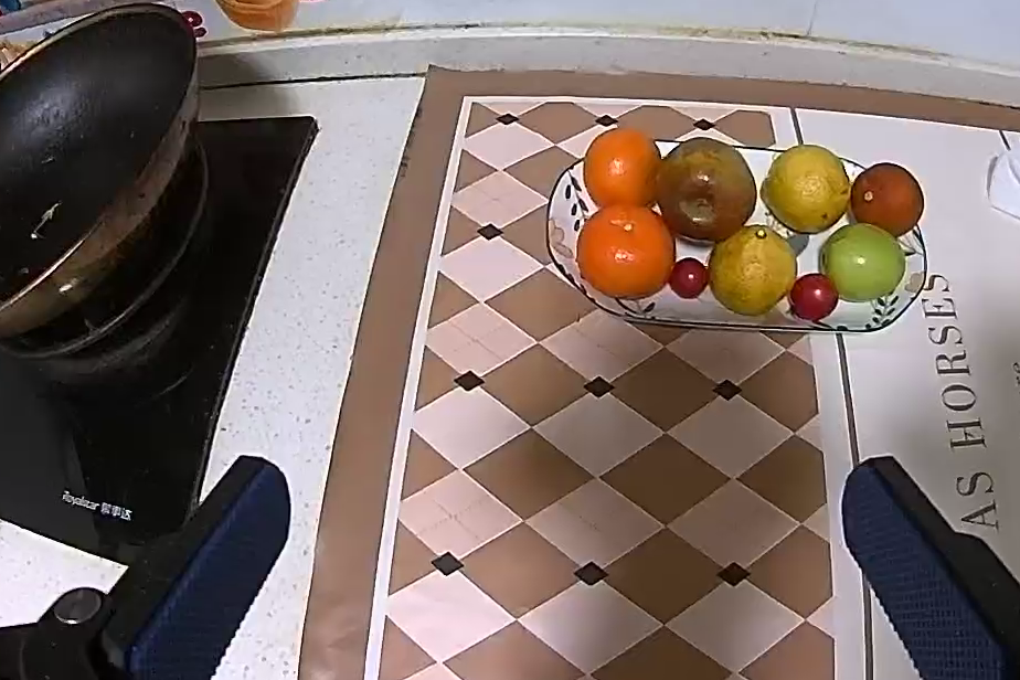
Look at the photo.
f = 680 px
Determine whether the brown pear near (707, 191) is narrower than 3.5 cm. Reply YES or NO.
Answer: NO
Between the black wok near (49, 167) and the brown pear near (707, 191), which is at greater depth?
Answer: The black wok lies farther out.
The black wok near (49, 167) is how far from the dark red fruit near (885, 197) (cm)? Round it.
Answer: It's about 67 cm.
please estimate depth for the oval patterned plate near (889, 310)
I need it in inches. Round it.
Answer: I'd estimate 17 in.
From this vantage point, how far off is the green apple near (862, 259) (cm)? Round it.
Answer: Depth: 41 cm.
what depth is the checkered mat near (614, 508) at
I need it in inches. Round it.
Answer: Roughly 15 in.
